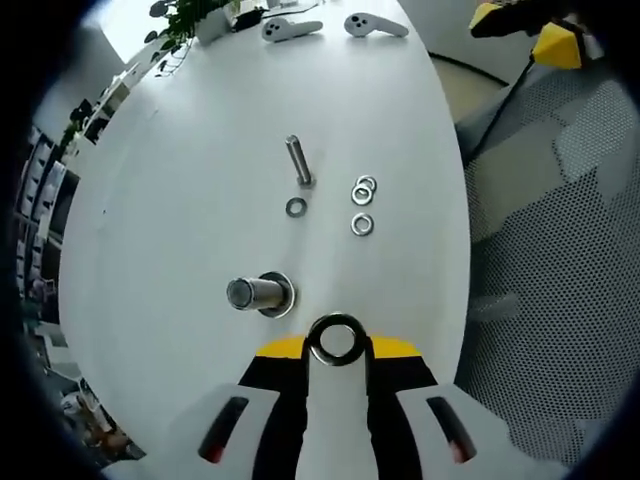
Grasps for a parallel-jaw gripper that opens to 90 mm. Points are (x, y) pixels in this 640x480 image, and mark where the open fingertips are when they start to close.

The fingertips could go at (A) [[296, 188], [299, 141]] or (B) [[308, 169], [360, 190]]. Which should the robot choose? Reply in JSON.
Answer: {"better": "A", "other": "finger_hits_object"}

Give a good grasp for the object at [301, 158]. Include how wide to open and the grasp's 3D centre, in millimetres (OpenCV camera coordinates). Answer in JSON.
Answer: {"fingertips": [[289, 181], [310, 146]], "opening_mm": 36, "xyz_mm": [-28, -65, 161]}

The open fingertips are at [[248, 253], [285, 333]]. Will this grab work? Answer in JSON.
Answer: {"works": true}

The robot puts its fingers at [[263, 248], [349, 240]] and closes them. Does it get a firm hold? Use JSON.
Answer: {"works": false, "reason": "misses"}

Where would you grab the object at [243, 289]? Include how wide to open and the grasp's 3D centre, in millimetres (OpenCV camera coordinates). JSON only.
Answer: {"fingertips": [[263, 263], [264, 324]], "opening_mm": 42, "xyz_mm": [-48, 34, 134]}

